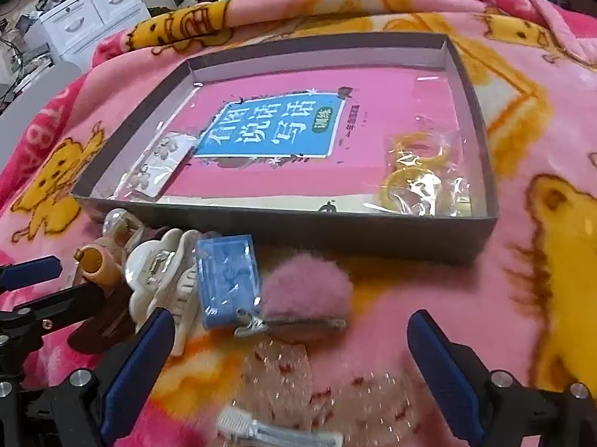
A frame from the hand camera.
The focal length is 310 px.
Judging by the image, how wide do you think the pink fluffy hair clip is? Best guess: 3.9 centimetres.
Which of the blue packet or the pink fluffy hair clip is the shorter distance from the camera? The pink fluffy hair clip is nearer the lens.
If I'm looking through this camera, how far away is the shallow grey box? Approximately 13.2 centimetres.
